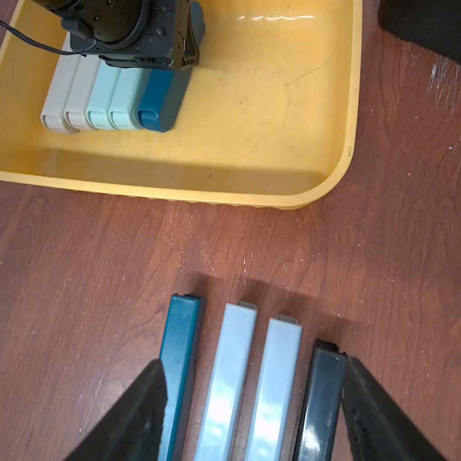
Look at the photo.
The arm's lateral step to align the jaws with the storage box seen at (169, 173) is 10.0 centimeters to the left.
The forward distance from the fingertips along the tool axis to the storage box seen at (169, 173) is 22.8 centimeters.
